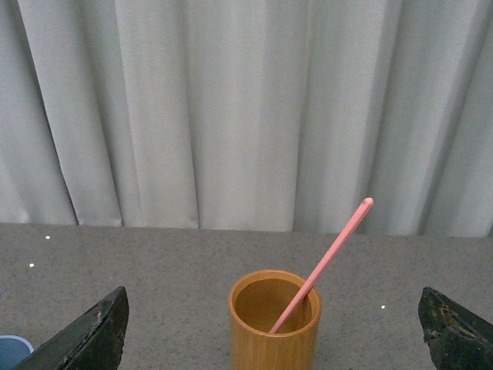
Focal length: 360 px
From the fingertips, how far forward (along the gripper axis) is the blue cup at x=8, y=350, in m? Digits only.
0.130
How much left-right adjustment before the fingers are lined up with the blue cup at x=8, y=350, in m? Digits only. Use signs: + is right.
-0.208
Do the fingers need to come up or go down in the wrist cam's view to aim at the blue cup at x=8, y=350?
down
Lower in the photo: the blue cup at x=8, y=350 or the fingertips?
the blue cup at x=8, y=350
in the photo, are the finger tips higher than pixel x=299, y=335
yes
